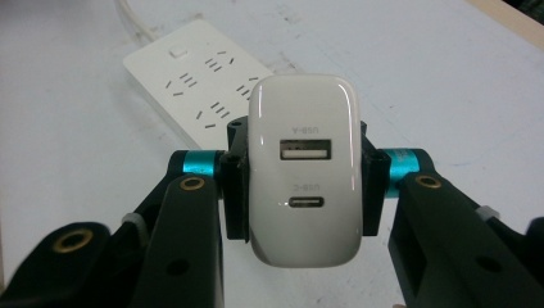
From the camera's view, the space between the power strip and the white adapter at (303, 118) lies on which side of the power strip, left or right?
Answer:
right
Shifting the white adapter which way, right or left in the camera view, would widen the horizontal gap between it and the power strip?
Answer:
right
